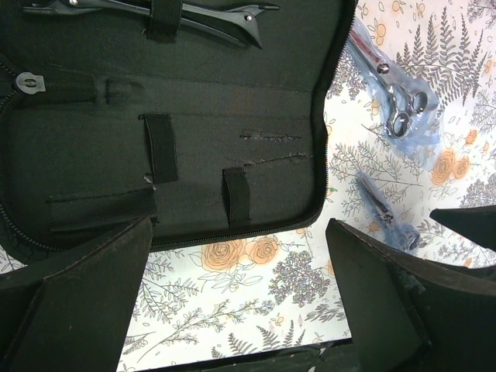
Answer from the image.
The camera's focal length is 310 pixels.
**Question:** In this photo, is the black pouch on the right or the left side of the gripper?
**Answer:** left

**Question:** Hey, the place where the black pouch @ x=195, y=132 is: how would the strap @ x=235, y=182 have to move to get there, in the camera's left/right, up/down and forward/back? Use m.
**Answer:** left by 0.025 metres, up by 0.032 metres and back by 0.013 metres

